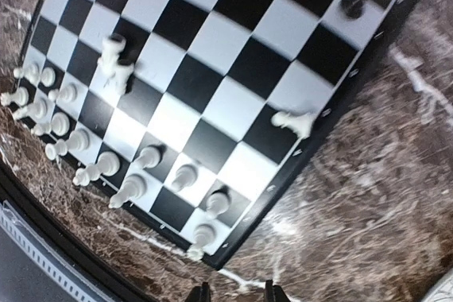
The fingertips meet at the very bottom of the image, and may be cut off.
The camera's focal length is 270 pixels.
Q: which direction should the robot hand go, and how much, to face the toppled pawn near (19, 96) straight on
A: left: 21.0 cm, up: 5.5 cm
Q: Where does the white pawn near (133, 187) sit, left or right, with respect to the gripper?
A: left
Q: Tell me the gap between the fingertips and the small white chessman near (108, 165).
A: 15.2 cm
